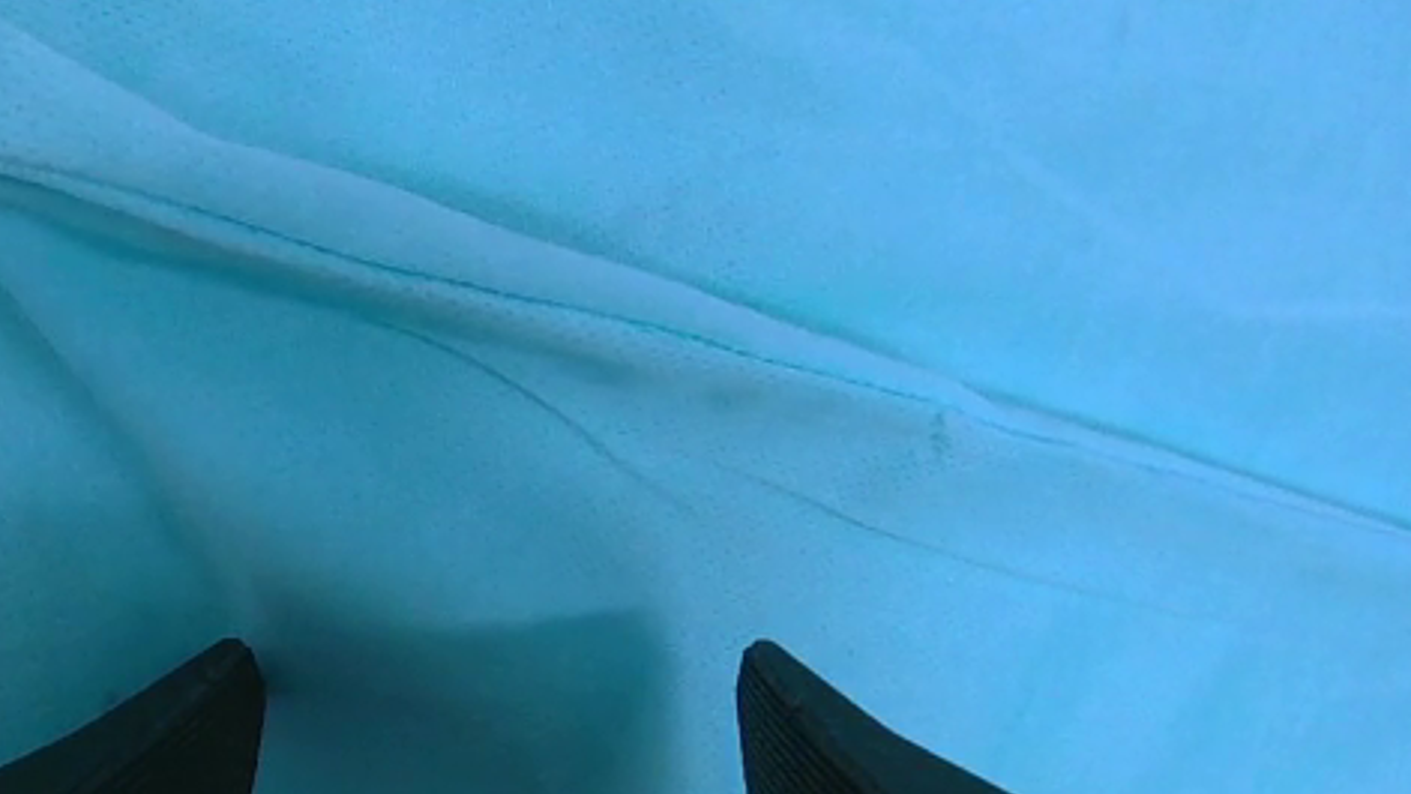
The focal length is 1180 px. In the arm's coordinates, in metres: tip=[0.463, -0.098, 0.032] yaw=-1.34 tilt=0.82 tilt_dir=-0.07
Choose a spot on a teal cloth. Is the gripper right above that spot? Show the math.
Teal cloth: pixel (489, 253)
Spot straight below the gripper: (469, 651)
Offset right in the picture ≈ 0.002 m
Offset up in the picture ≈ 0.053 m
Picture right, in the arm's axes = (cos(yaw), sin(yaw)) = (cos(-1.34), sin(-1.34)) = (0.229, -0.973)
Picture up, in the arm's axes = (-sin(yaw), cos(yaw)) = (0.973, 0.229)
Move = offset right × picture right + offset up × picture up = 0.002 × (0.229, -0.973) + 0.053 × (0.973, 0.229) = (0.052, 0.010) m
Target = tip + move = (0.463, -0.098) + (0.052, 0.010) = (0.515, -0.088) m
Length of the move = √(0.052² + 0.010²) = 0.053 m
Lined up (within 0.02 m)? 0.053 ≥ 0.02, so no
